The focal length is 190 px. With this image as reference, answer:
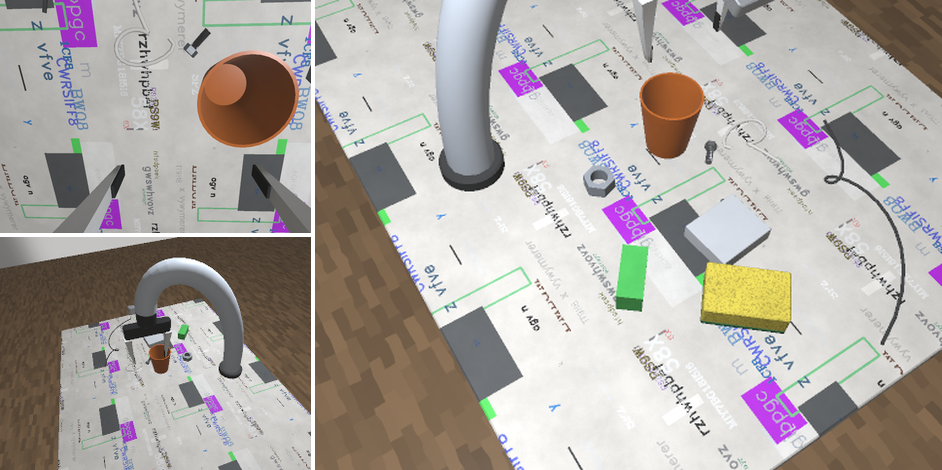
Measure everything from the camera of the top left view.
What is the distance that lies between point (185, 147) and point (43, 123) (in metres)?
0.217

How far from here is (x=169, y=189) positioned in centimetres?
32.0

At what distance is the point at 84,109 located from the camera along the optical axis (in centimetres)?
29.3

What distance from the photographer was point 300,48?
0.226m

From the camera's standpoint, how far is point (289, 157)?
0.274m

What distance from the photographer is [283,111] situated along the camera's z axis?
0.170m

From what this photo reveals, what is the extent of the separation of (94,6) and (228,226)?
1.292 ft

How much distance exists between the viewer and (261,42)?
23.1 cm

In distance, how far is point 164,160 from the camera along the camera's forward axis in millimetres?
303

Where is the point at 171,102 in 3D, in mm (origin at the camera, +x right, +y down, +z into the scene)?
(23, -19, 272)

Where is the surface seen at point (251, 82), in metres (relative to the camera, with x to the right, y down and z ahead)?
(0.120, -0.042, 0.232)

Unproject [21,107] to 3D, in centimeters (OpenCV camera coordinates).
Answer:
(-19.3, -1.4, 30.6)

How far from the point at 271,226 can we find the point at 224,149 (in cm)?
17.6

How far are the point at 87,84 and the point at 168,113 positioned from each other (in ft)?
0.391

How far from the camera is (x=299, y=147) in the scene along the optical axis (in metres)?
0.266

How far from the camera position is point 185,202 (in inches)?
12.75
